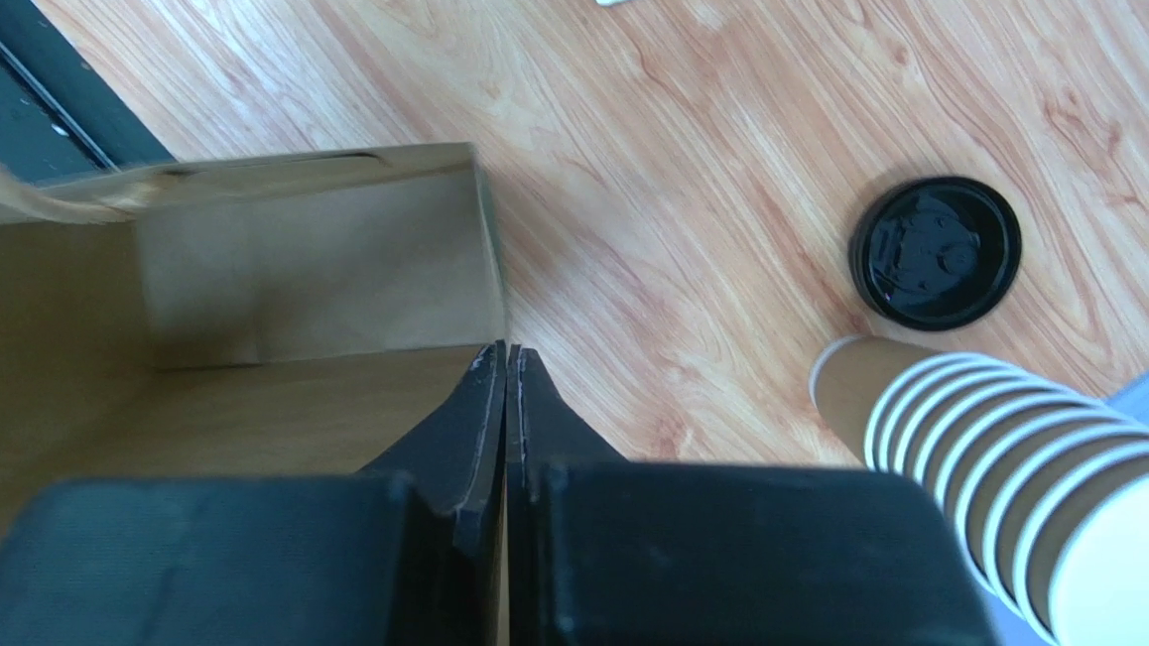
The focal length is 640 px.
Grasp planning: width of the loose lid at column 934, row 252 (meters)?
Somewhere near 0.097 m.
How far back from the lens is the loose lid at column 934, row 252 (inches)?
Maybe 15.0 in.
